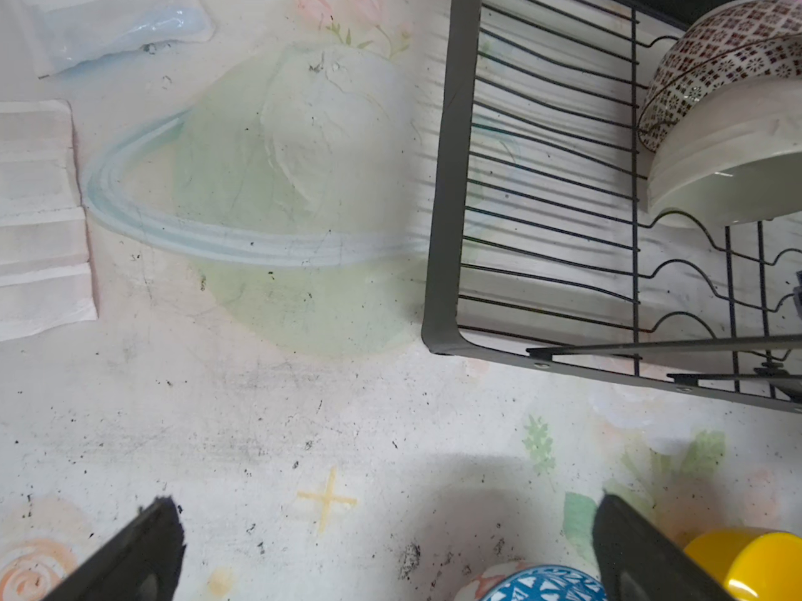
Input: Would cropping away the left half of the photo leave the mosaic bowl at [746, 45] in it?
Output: yes
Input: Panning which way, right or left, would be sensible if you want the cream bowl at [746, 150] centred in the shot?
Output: right
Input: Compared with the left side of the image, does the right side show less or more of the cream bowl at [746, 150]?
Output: more
